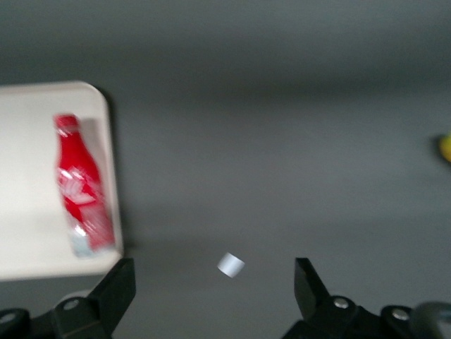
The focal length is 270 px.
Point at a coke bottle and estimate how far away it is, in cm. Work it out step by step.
Position in the image: (79, 180)
Edge pixels: (64, 114), (96, 254)
Apparent size = √((96 - 64)² + (254 - 114)²) = 144 px
Real size ≈ 18.2 cm
Depth = focal length · real size / apparent size = 270 · 18.2 / 144 = 34.1 cm
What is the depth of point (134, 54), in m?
0.368
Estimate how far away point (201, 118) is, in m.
0.375
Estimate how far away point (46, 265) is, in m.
0.374
